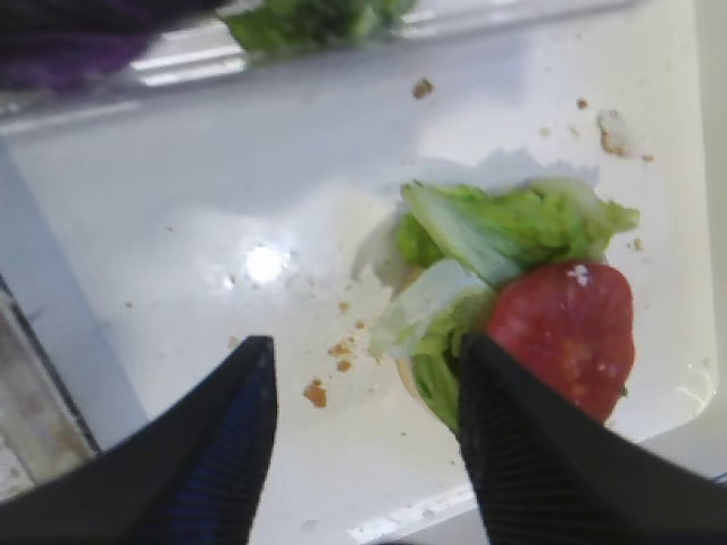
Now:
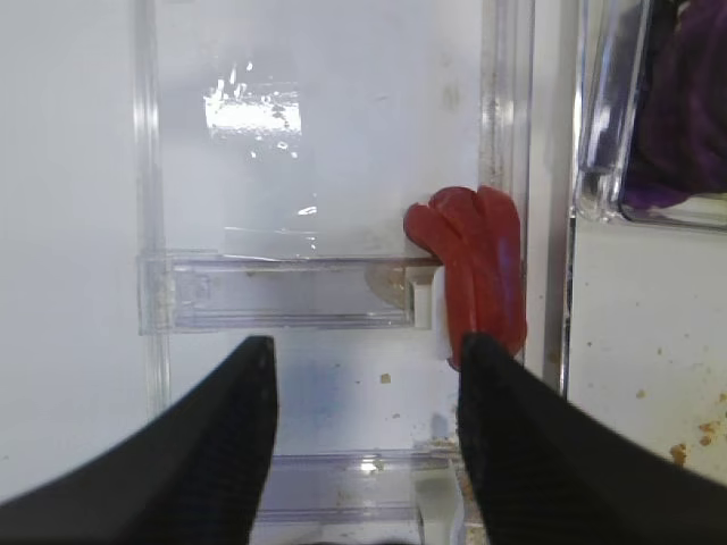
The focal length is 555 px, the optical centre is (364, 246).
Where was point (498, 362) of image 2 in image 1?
on the gripper
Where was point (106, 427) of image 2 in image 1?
out of view
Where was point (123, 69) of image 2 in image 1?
out of view
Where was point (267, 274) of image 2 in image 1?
out of view
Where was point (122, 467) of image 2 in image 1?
on the gripper
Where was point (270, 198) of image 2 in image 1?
out of view
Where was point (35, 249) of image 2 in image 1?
out of view
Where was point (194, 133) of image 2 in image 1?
out of view
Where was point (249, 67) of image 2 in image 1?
out of view
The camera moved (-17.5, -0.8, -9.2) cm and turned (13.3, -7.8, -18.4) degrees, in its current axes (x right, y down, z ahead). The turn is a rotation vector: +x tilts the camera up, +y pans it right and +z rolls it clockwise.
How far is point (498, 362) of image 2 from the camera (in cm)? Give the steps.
In image 1: it moves with the camera, so can't triangulate
Depth by eye ≈ 10.1 cm
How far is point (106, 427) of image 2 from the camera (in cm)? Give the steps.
In image 1: out of view, so can't triangulate
Depth by eye ≈ 28.3 cm
